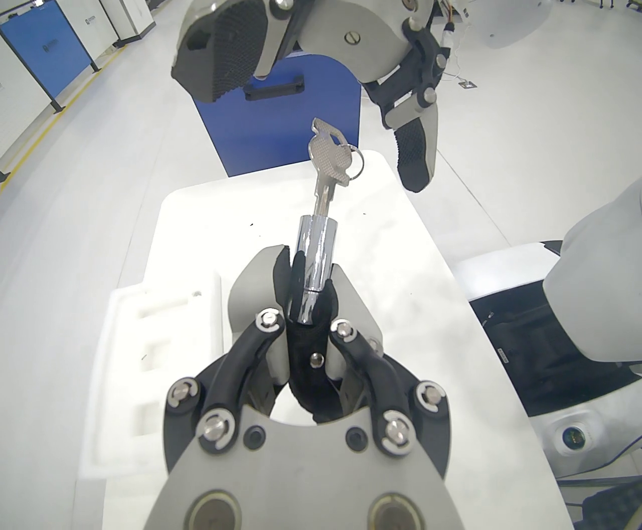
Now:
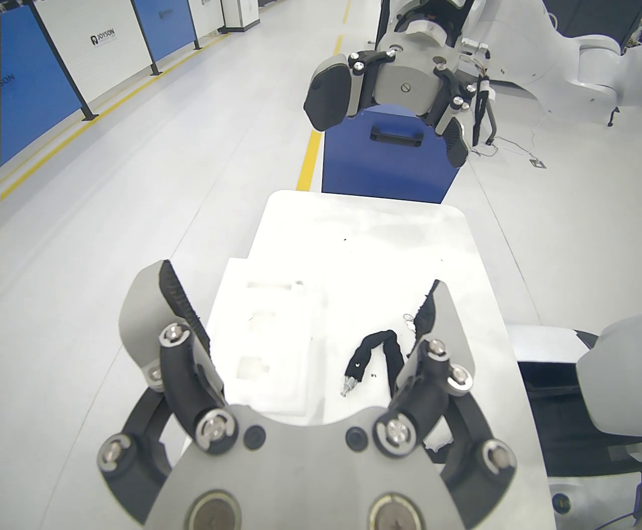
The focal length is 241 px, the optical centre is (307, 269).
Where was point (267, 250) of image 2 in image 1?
[164, 264]
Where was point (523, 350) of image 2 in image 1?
[489, 281]
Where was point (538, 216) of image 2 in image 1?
[481, 137]
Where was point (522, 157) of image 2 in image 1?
[450, 82]
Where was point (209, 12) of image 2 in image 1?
[98, 30]
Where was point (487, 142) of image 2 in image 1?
hidden
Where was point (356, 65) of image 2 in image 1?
moved
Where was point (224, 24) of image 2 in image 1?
[118, 37]
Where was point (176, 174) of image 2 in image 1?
[100, 208]
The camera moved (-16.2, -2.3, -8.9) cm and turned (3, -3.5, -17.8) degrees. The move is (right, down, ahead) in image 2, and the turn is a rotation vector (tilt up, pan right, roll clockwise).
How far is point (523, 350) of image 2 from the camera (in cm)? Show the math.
Same point in image 1: (489, 281)
Lens distortion: too large to triangulate
Depth by eye ≈ 72.4 cm
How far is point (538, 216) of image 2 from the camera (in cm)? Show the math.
Same point in image 1: (481, 137)
Lens distortion: too large to triangulate
Depth by eye ≈ 164.5 cm
